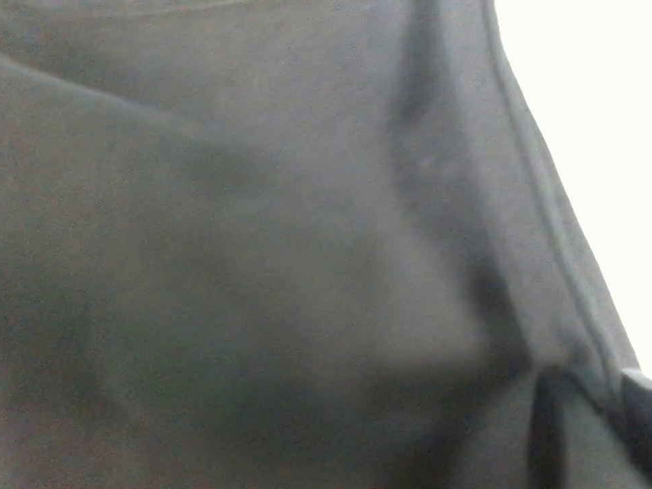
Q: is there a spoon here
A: nope
